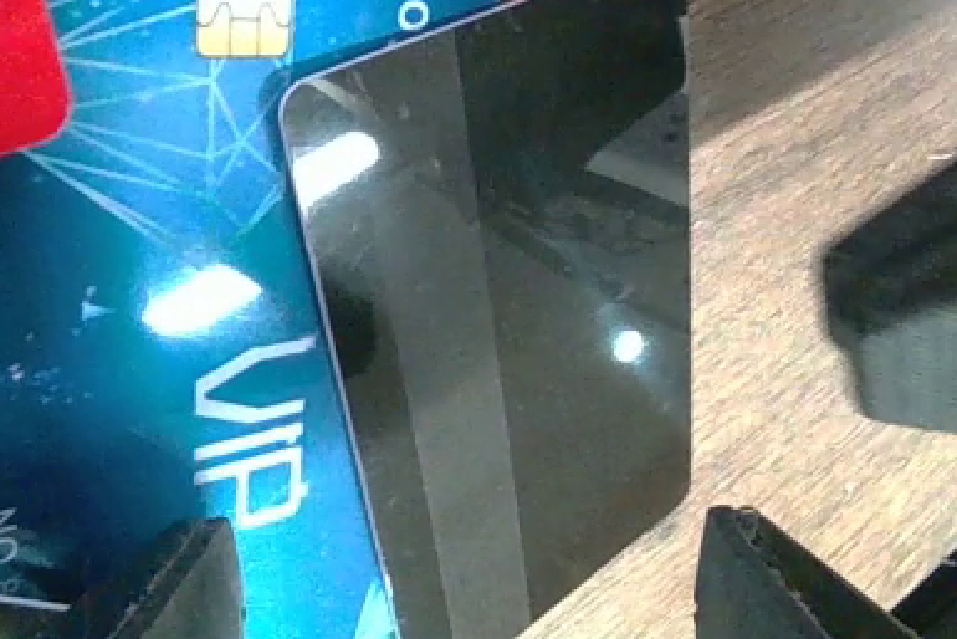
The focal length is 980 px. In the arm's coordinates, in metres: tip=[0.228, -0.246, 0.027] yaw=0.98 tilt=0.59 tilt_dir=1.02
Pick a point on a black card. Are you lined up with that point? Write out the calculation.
Black card: pixel (505, 361)
Going straight down, the gripper lands at: (384, 482)
Offset right in the image ~ 0.018 m
Offset up in the image ~ 0.009 m
Image right, in the arm's axes = (cos(yaw), sin(yaw)) = (cos(0.98), sin(0.98)) = (0.557, 0.830)
Image up, in the arm's axes = (-sin(yaw), cos(yaw)) = (-0.830, 0.557)
Move = offset right * image right + offset up * image up = 0.018 * (0.557, 0.830) + 0.009 * (-0.830, 0.557) = (0.003, 0.020) m
Target = tip + move = (0.228, -0.246) + (0.003, 0.020) = (0.231, -0.226) m
Length of the move = sqrt(0.003**2 + 0.020**2) = 0.02022 m
Lined up (within 0.02 m)? 0.02022 >= 0.02, so no
